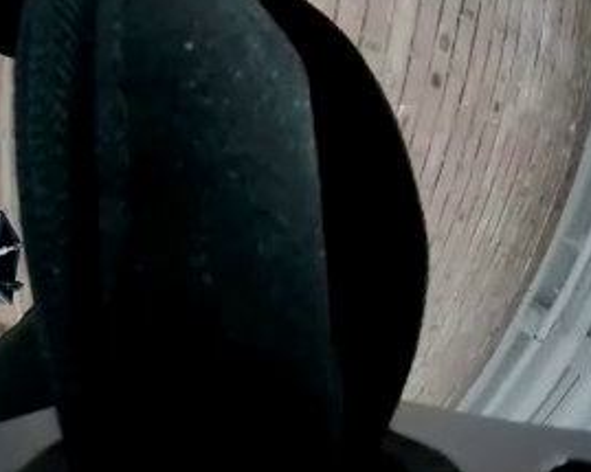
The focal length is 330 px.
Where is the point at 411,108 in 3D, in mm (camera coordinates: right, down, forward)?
(240, -250, 643)

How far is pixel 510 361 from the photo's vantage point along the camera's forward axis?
1.397 meters

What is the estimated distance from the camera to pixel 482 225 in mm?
939

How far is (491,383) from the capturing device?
1.465 metres

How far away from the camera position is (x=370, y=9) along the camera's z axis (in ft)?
1.690

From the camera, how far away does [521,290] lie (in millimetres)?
1320

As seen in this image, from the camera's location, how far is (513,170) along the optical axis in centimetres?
91.1

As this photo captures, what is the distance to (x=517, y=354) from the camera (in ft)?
4.506

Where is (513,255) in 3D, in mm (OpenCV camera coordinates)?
(776, 76, 1130)

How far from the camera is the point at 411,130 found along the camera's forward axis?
0.666m

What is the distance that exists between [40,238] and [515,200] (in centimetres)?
119.2

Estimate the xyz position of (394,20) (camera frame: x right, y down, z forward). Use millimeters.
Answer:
(195, -386, 545)

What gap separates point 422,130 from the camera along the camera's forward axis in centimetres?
68.2

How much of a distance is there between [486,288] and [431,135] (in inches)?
27.22
